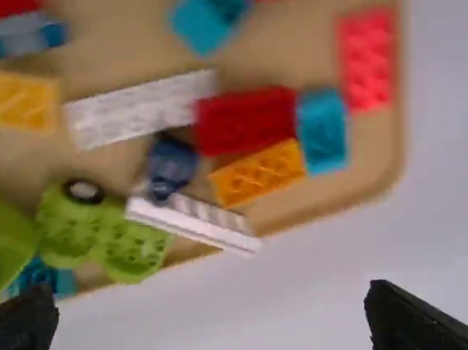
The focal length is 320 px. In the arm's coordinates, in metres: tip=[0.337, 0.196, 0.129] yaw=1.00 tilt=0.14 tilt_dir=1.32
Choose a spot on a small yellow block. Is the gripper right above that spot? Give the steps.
Small yellow block: at (268, 170)
Going straight down, the gripper lands at: (185, 160)
Error right in the image: about 0.058 m
Error up in the image: about -0.015 m
Image right, in the arm's axes = (cos(yaw), sin(yaw)) = (cos(1.00), sin(1.00)) = (0.540, 0.841)
Image up, in the arm's axes = (-sin(yaw), cos(yaw)) = (-0.841, 0.540)
Move = error right * image right + error up * image up = 0.058 * (0.540, 0.841) + (-0.015) * (-0.841, 0.540) = (0.044, 0.041) m
Goal = tip + move = (0.337, 0.196) + (0.044, 0.041) = (0.381, 0.237) m
Distance to move = sqrt(0.044^2 + 0.041^2) = 0.060 m
Lined up (within 0.02 m)? 0.060 >= 0.02, so no
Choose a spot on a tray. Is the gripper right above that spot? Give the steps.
Tray: at (124, 45)
Going straight down, the gripper lands at: (185, 160)
Error right in the image: about -0.034 m
Error up in the image: about 0.068 m
Image right, in the arm's axes = (cos(yaw), sin(yaw)) = (cos(1.00), sin(1.00)) = (0.540, 0.841)
Image up, in the arm's axes = (-sin(yaw), cos(yaw)) = (-0.841, 0.540)
Move = error right * image right + error up * image up = -0.034 * (0.540, 0.841) + 0.068 * (-0.841, 0.540) = (-0.076, 0.008) m
Goal = tip + move = (0.337, 0.196) + (-0.076, 0.008) = (0.261, 0.204) m
Distance to move = sqrt((-0.076)^2 + 0.008^2) = 0.076 m
Lined up (within 0.02 m)? 0.076 >= 0.02, so no
